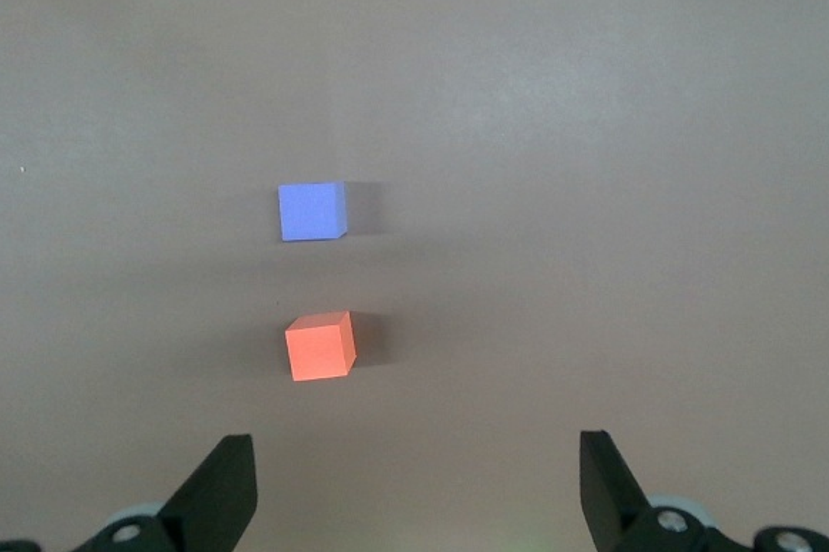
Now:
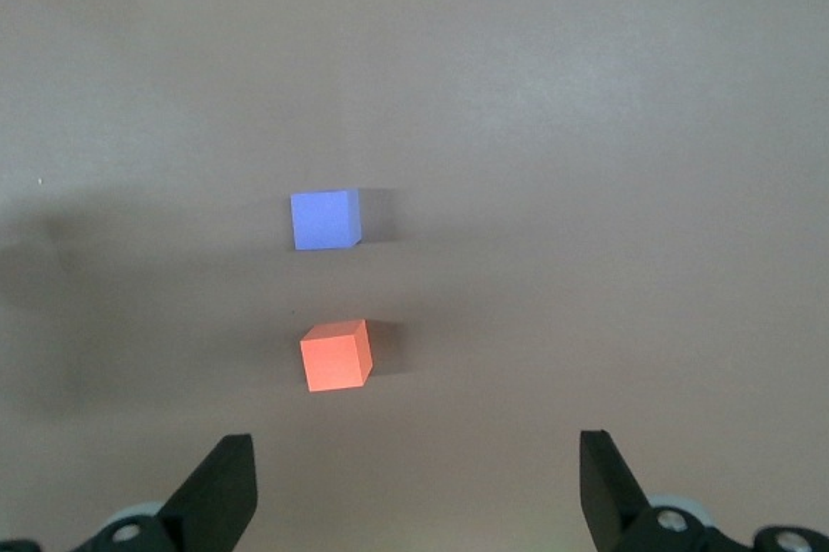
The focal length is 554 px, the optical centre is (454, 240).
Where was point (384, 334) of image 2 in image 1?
[368, 326]
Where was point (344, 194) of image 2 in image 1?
[331, 187]
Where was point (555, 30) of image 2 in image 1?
[539, 32]
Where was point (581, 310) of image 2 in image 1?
[560, 303]
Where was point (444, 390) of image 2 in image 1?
[426, 381]
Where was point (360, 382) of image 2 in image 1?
[344, 372]
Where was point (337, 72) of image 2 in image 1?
[326, 67]
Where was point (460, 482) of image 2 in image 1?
[440, 473]
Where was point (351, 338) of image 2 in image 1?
[336, 329]
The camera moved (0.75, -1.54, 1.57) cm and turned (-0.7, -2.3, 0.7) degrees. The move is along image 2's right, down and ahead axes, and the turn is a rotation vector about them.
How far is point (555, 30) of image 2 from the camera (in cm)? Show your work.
Match in image 1: (539, 32)
Lens distortion: small
Without the rotation = (539, 32) rotated by (0.7, 2.3, -0.7) degrees = (560, 22)
Disparity in y = 22 − 30 = -8 px, too small to triangulate
Depth by eye ≈ 60.0 cm
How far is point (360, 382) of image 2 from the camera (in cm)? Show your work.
Match in image 1: (344, 372)
Lens distortion: small
Without the rotation = (344, 372) rotated by (0.7, 2.3, -0.7) degrees = (369, 365)
Disparity in y = 365 − 382 = -17 px
Pixels from centre = 365 − 240 = 125 px
Depth = (focal length × move down − pixels from centre × move ahead) / disparity = (554 × (-1.54) − 125 × 1.57) / (-17) = (-853.16 − 196.25) / (-17) = -1049.41 / (-17) = 61.7 cm
